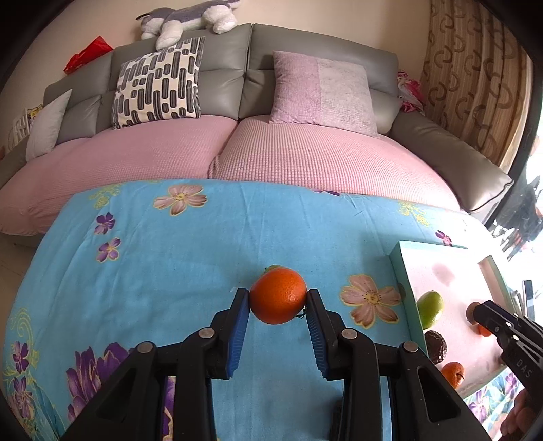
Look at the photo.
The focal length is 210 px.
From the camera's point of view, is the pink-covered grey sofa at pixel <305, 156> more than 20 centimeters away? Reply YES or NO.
YES.
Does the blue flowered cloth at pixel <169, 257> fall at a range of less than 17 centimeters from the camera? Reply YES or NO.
NO.
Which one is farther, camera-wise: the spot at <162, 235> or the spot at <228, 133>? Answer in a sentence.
Comparing the spot at <162, 235> with the spot at <228, 133>, the object at greater depth is the spot at <228, 133>.
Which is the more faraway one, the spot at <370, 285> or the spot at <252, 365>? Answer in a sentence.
Of the two, the spot at <370, 285> and the spot at <252, 365>, the farther is the spot at <370, 285>.
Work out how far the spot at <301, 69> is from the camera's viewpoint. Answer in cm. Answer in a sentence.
Relative to the camera, the spot at <301, 69> sits at a depth of 57.9 centimeters.
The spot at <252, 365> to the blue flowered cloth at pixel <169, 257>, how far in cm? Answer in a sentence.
The real-world distance between the spot at <252, 365> and the blue flowered cloth at pixel <169, 257> is approximately 15.9 centimeters.
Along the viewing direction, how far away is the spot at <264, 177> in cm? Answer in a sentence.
Measured from the camera, the spot at <264, 177> is 40.7 centimeters away.
